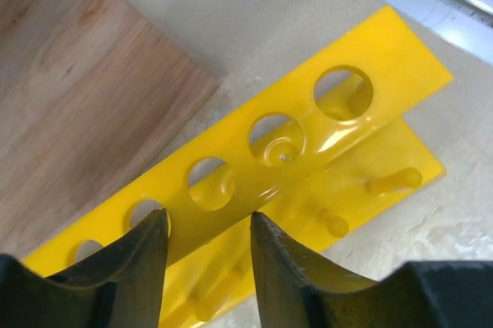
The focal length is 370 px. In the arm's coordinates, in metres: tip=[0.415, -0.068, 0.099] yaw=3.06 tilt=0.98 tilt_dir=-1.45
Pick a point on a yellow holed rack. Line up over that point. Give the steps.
Yellow holed rack: pixel (330, 183)
Spot straight below the gripper: (209, 221)
Offset right in the picture ≈ 0.050 m
Offset up in the picture ≈ 0.017 m
Picture right, in the arm's axes = (cos(yaw), sin(yaw)) = (cos(3.06), sin(3.06)) = (-0.997, 0.082)
Picture up, in the arm's axes = (-sin(yaw), cos(yaw)) = (-0.082, -0.997)
Move = offset right × picture right + offset up × picture up = 0.050 × (-0.997, 0.082) + 0.017 × (-0.082, -0.997) = (-0.051, -0.013) m
New position = tip + move = (0.415, -0.068) + (-0.051, -0.013) = (0.364, -0.081) m
Distance to move = √((-0.051)² + (-0.013)²) = 0.053 m
Lined up already (within 0.02 m)? 0.053 ≥ 0.02, so no
